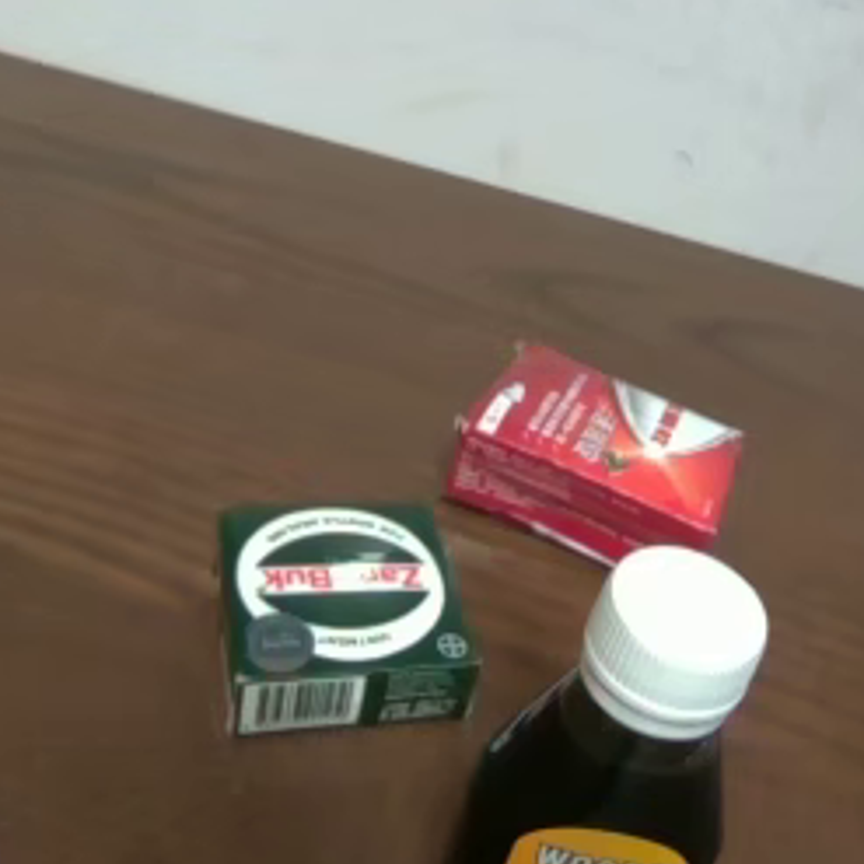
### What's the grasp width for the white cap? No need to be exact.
I'd say 28 millimetres.

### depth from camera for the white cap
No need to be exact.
195 millimetres.

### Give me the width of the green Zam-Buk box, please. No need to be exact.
Just about 61 millimetres.

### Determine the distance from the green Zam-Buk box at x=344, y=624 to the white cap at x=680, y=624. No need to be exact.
Estimated: 122 millimetres.

